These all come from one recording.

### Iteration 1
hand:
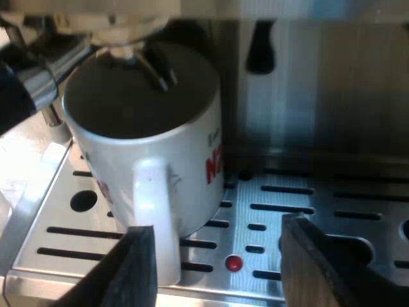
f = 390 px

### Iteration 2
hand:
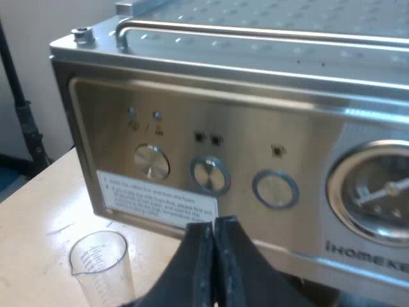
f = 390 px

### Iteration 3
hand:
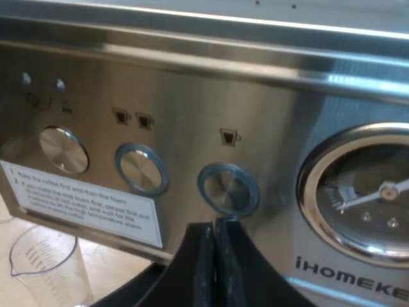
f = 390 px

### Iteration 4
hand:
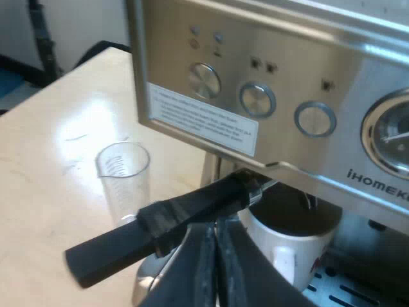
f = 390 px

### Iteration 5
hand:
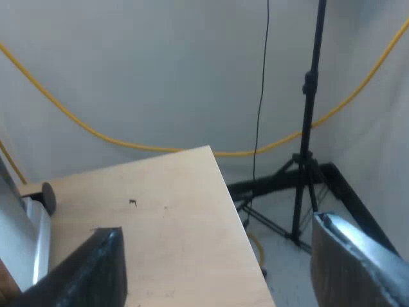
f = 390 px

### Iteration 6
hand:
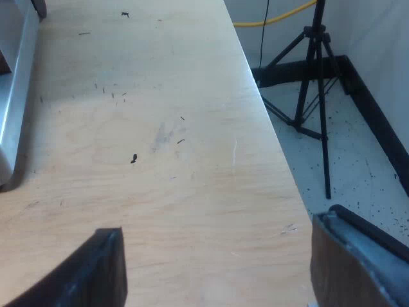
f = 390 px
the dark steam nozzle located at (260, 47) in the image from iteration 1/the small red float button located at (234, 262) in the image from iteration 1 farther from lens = small red float button
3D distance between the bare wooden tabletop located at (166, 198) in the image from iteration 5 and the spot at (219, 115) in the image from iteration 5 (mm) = 703
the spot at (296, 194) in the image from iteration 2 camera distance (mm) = 162
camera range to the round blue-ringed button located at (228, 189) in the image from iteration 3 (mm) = 120
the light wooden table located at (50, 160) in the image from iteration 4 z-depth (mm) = 540
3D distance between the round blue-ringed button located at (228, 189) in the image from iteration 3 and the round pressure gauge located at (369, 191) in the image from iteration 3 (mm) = 40
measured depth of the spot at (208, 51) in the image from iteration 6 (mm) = 557
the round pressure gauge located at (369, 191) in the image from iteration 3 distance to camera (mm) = 105
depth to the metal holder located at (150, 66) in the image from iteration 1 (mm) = 183
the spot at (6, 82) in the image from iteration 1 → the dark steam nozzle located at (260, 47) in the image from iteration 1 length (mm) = 96
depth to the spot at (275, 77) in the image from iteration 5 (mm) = 1279
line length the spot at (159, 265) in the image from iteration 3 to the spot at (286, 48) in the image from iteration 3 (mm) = 131
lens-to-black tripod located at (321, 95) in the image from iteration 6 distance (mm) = 1232
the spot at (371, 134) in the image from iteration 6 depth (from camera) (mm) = 1446
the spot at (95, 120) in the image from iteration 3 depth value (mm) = 124
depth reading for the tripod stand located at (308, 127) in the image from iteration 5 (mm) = 1111
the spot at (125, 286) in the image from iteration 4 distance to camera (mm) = 413
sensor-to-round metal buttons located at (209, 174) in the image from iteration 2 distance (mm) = 176
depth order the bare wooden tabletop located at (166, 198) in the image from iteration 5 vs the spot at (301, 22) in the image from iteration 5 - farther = spot at (301, 22) in the image from iteration 5
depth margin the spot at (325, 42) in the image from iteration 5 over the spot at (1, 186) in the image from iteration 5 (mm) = 791
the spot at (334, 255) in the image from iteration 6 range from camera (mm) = 99
